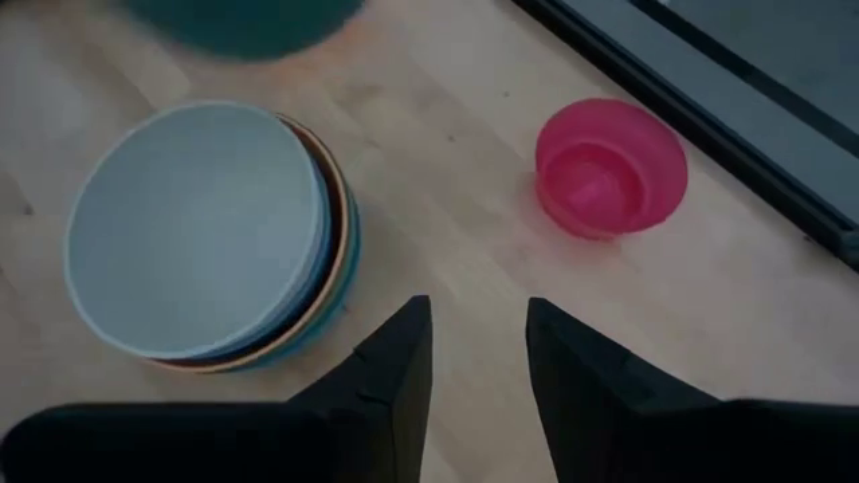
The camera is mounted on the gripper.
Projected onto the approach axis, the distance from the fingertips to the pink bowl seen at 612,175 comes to 28.4 centimeters.
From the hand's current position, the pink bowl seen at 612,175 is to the right.
